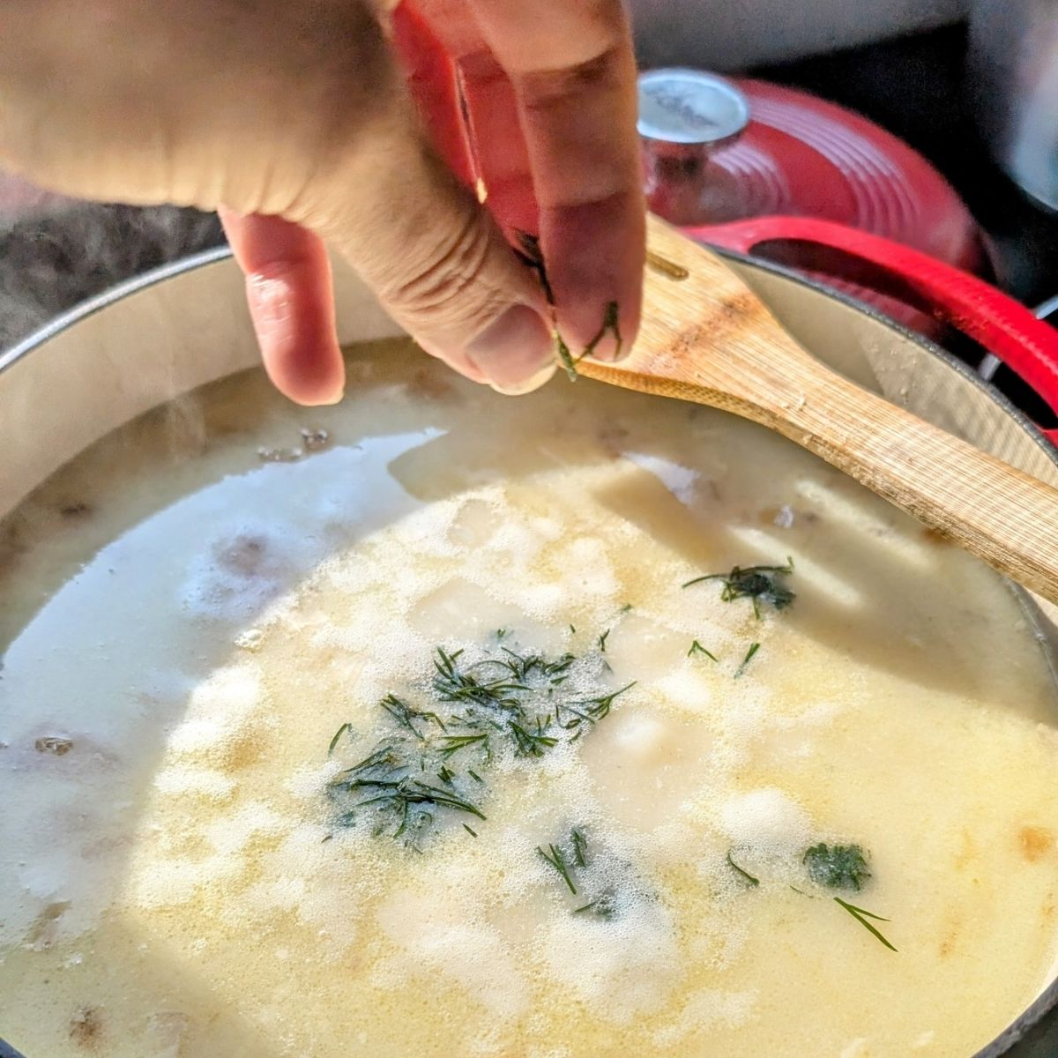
If I'm looking through this camera, how far away is the red pot lid? Tell me briefly. Answer: Roughly 84.0 cm from the viewpoint.
